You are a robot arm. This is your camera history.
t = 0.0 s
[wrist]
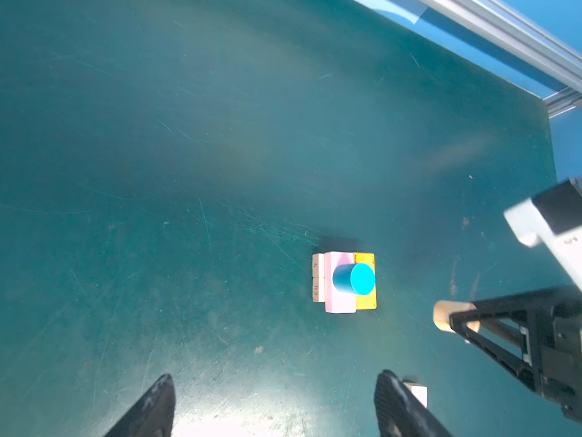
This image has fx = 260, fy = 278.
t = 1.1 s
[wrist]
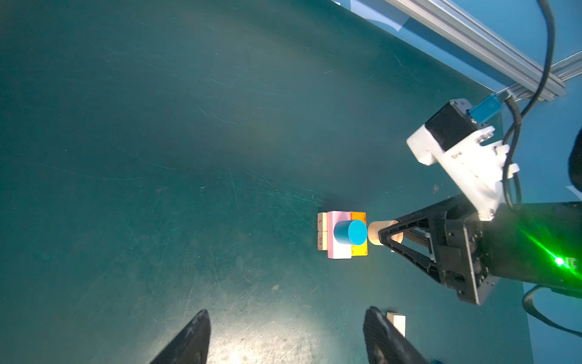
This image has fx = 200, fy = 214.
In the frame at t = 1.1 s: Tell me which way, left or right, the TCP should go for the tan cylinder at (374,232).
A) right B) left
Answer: A
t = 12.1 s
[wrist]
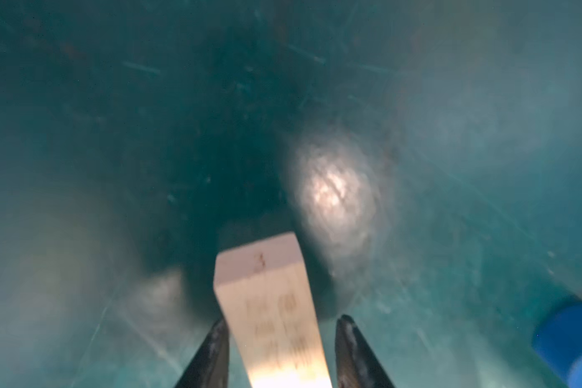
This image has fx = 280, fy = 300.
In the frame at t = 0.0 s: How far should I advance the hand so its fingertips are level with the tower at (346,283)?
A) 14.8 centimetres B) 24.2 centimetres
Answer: A
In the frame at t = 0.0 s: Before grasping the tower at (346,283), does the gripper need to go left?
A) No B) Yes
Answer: A
